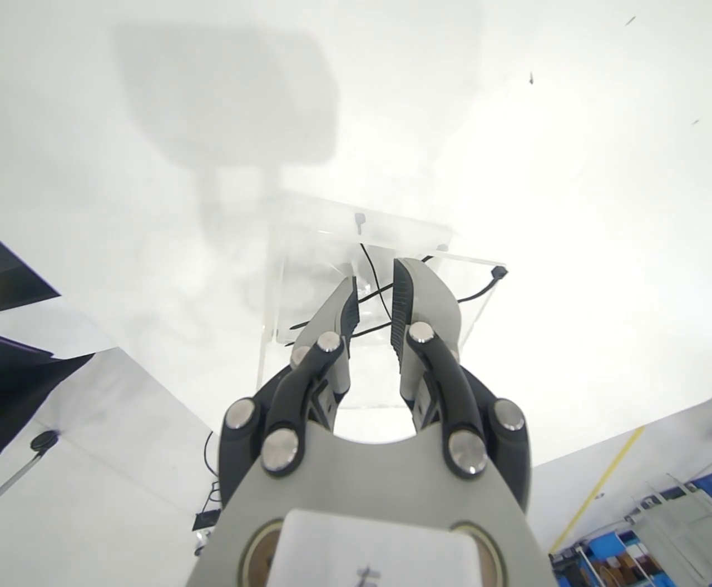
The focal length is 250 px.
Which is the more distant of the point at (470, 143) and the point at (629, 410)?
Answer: The point at (629, 410)
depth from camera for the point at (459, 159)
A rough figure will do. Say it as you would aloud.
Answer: Twelve centimetres
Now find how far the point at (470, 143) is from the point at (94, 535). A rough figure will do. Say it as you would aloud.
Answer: Two hundred fifty-two centimetres
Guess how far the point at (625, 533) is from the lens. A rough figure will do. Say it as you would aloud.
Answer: Three hundred fifty-one centimetres
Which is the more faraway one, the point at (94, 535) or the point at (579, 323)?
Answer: The point at (94, 535)
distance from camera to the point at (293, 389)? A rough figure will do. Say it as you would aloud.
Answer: Seven centimetres
